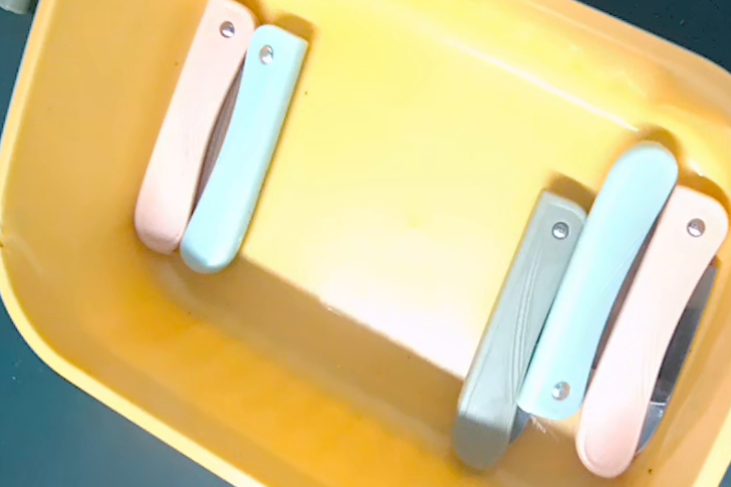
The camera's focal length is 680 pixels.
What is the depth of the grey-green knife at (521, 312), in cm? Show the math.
True size ≈ 9.9 cm
Edge pixels: (474, 467), (558, 195)
Apparent size = sqrt((558 - 474)^2 + (467 - 195)^2) = 285 px
Depth = focal length * true size / apparent size = 680 * 9.9 / 285 = 23.6 cm
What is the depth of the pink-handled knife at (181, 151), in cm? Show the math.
True size ≈ 9.9 cm
Edge pixels: (149, 247), (233, 0)
Apparent size = sqrt((233 - 149)^2 + (247 - 0)^2) = 261 px
Depth = focal length * true size / apparent size = 680 * 9.9 / 261 = 25.8 cm
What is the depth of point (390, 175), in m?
0.26
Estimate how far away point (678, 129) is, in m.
0.23
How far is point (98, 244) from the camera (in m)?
0.26
